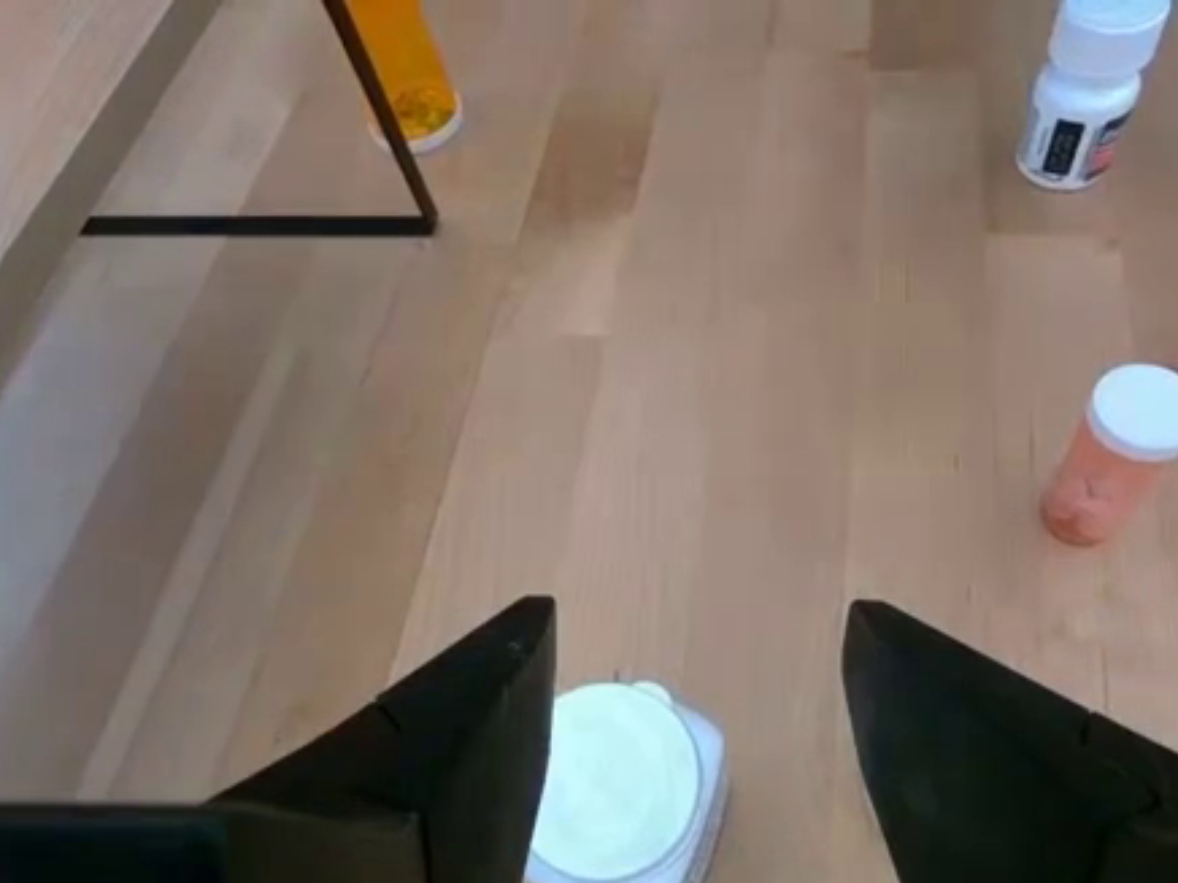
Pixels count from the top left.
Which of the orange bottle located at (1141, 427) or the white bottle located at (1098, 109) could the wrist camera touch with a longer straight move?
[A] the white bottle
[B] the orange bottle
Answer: A
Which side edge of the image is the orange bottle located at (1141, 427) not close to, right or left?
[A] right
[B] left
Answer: B
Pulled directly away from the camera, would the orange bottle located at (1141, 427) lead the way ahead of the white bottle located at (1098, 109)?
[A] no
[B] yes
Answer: A
